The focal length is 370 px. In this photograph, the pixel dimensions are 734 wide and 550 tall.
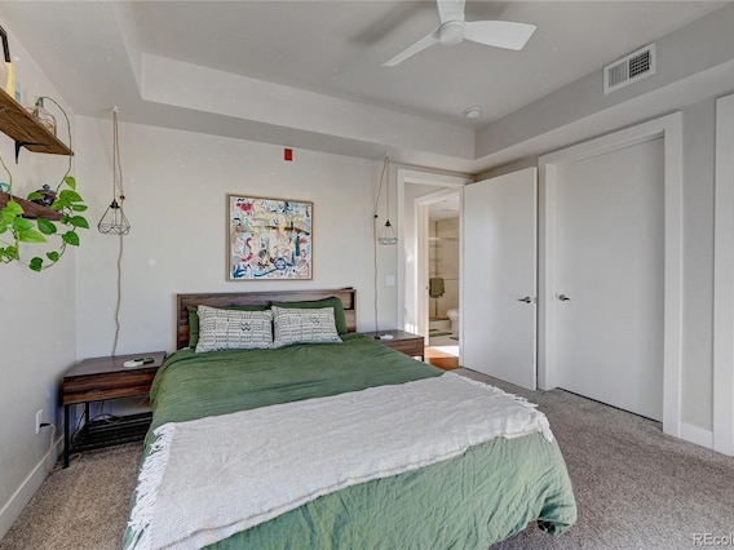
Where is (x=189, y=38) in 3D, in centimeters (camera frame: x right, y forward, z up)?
(-108, 225, 144)

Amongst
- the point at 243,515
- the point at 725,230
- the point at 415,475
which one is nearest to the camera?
the point at 243,515

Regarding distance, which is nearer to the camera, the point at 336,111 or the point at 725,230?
the point at 725,230

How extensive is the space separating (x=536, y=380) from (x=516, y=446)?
239 cm

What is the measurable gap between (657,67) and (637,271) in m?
1.43

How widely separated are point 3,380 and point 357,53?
2623 mm

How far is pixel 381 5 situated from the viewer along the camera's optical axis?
78.8 inches

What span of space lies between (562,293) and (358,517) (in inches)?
120

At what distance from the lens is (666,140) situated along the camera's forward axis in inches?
102

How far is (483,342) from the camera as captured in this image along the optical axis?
158 inches

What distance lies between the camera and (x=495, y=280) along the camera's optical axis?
3.87 m

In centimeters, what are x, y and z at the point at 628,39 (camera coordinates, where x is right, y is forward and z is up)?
(161, 231, 145)

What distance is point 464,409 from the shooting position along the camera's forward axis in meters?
1.56

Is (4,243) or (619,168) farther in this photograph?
(619,168)

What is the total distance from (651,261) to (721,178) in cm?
72

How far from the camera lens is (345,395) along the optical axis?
172 cm

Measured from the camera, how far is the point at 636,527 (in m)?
1.71

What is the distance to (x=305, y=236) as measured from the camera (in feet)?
11.0

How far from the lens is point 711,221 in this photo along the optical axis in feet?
7.83

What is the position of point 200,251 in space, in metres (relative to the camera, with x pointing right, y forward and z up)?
(-1.34, 2.99, 0.19)

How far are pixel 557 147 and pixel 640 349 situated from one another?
1825 millimetres

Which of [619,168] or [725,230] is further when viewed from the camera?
[619,168]

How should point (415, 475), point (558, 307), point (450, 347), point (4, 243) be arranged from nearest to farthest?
1. point (415, 475)
2. point (4, 243)
3. point (558, 307)
4. point (450, 347)
